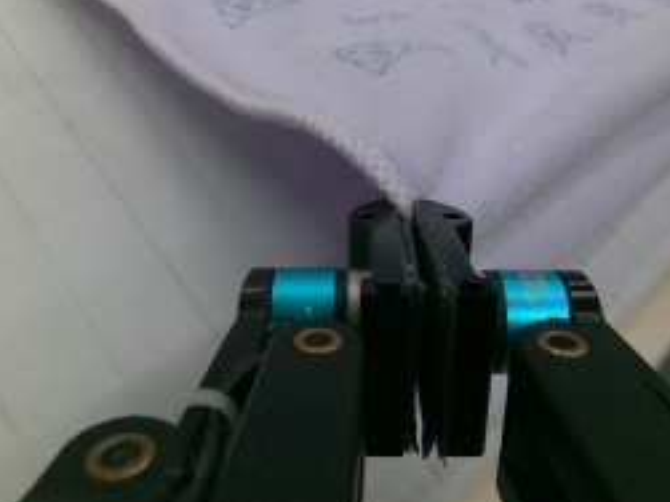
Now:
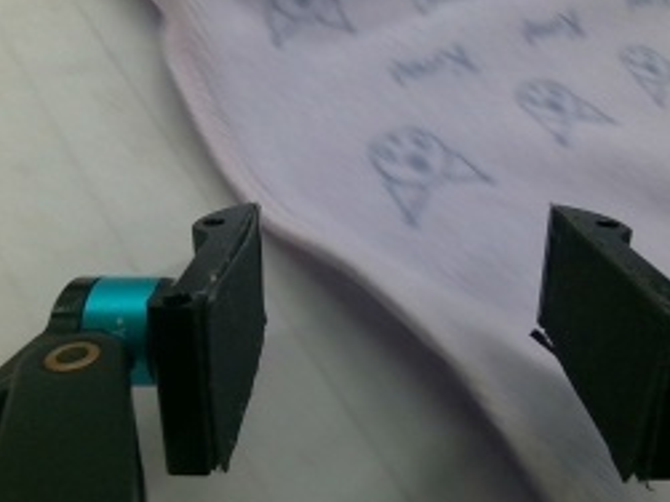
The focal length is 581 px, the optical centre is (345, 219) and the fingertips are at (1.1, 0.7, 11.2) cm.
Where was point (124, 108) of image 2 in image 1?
[2, 60]
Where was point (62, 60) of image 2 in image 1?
out of view
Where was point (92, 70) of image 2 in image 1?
out of view
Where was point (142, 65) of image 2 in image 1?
[20, 23]
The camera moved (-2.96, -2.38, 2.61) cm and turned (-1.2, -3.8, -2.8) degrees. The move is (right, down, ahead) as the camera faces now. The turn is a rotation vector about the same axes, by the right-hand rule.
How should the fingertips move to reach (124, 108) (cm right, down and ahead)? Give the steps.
Match in image 1: (2, 60)
Lens distortion: small
Corrected for the turn = (2, 60) rotated by (1.2, 3.8, 2.8) degrees = (58, 38)
Shift in y = 38 − 108 = -70 px
Pixels from centre = 38 − 219 = -181 px
Depth = (focal length × move down − pixels from centre × move ahead) ÷ shift = (581 × (-2.38) − (-181) × 2.61) ÷ (-70) = (-1382.78 − (-472.41)) ÷ (-70) = -910.37 ÷ (-70) = 13.0 cm
Right of the camera = (x − centre x) × depth ÷ focal length = (124 − 345) × 13.0 ÷ 581 = -4.9 cm
Down from the camera = (y − centre y) × depth ÷ focal length = (108 − 219) × 13.0 ÷ 581 = -2.5 cm
From the fingertips = (right, down, depth) − fingertips = (-4.9, -2.5, 13.0) − (1.1, 0.7, 11.2) = (-6.0, -3.2, 1.8) cm
Between the fingers? no
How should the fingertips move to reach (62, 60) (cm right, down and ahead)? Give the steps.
Match in image 1: out of view, so can't triangulate
Depth by eye ≈ 13.5 cm
Right of the camera = (x − centre x) × depth ÷ focal length = (62 − 345) × 13.5 ÷ 581 = -6.6 cm
Down from the camera = (y − centre y) × depth ÷ focal length = (60 − 219) × 13.5 ÷ 581 = -3.7 cm
From the fingertips = (right, down, depth) − fingertips = (-6.6, -3.7, 13.5) − (1.1, 0.7, 11.2) = (-7.7, -4.4, 2.3) cm
Between the fingers? no
